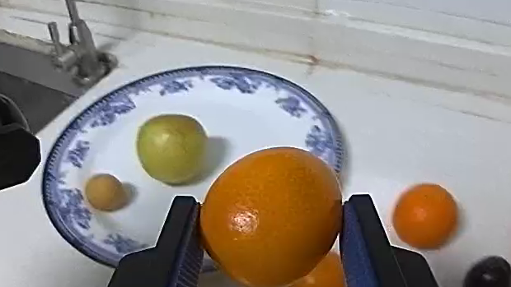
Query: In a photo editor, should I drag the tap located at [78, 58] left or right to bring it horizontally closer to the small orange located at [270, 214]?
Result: right
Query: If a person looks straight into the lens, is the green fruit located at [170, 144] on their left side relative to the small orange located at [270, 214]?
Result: no
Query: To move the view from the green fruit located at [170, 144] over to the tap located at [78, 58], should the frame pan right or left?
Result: left
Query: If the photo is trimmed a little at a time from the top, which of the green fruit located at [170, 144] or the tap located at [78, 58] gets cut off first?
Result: the tap
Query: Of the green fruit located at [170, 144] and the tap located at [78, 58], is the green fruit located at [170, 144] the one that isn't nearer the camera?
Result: no
